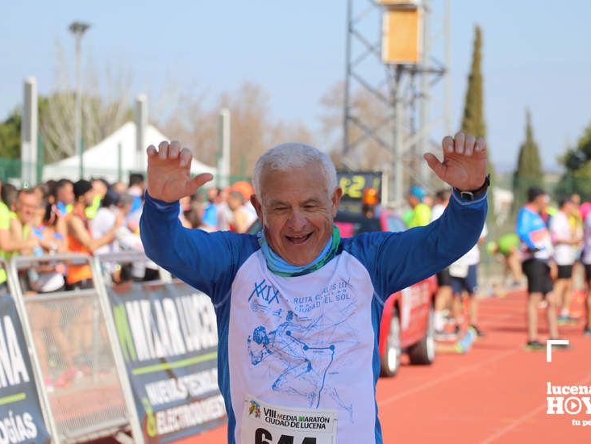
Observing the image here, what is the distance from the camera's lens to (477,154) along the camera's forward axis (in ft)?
11.2

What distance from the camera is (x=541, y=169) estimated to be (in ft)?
229

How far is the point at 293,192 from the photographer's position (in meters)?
3.60

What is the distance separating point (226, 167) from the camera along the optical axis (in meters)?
26.3

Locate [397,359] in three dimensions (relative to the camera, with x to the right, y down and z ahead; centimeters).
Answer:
(117, 158, 1267)

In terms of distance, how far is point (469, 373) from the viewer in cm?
1322

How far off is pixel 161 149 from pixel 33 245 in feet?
20.1

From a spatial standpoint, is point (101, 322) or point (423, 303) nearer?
point (101, 322)

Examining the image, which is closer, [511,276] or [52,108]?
[511,276]

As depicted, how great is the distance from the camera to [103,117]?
48.6 meters

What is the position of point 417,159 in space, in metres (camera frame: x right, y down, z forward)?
(2.84, -1.46, 25.81)

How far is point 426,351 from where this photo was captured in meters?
13.7

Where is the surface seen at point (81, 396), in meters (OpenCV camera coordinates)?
(-1.54, 1.25, 7.91)

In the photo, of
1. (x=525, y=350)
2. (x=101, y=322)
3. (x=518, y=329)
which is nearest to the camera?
(x=101, y=322)

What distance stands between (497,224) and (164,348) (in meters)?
26.6

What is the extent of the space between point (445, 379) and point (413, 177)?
12373 mm

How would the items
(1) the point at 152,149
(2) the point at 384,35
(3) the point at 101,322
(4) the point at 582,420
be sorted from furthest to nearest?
(2) the point at 384,35, (4) the point at 582,420, (3) the point at 101,322, (1) the point at 152,149

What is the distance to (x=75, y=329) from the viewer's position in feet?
26.6

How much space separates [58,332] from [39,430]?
0.84 m

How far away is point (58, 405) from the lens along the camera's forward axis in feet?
24.9

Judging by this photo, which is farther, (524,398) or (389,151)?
(389,151)

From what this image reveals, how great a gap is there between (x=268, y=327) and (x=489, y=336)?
1385 centimetres

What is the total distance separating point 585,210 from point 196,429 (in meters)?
14.4
